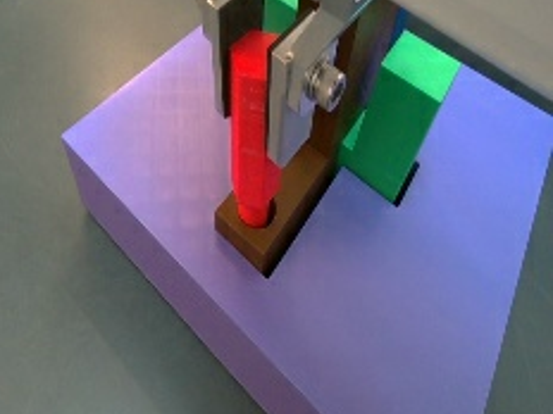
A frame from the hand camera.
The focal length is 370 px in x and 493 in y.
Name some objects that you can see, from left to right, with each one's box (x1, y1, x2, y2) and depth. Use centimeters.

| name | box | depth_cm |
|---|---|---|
| brown block | [215, 143, 334, 276] | 19.9 |
| green block | [338, 31, 460, 202] | 17.2 |

